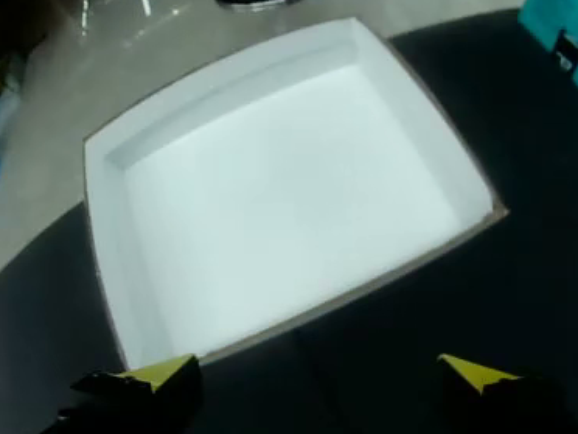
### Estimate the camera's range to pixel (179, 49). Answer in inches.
35.1 in

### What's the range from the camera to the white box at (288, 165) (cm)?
40.1 cm

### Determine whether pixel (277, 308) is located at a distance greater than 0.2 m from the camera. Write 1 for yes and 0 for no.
1

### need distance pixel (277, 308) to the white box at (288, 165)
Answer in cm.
17.1 cm

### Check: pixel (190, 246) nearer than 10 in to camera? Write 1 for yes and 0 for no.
0

